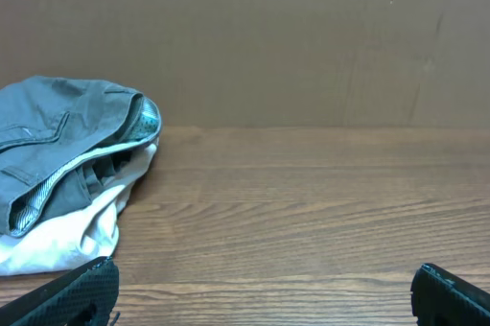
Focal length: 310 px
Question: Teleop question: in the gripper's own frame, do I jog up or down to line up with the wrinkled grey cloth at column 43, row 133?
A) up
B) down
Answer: B)

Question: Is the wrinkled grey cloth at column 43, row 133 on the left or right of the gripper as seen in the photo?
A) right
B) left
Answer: B)

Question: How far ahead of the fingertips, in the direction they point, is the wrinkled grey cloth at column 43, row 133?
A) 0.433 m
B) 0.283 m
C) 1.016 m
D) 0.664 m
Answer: B)

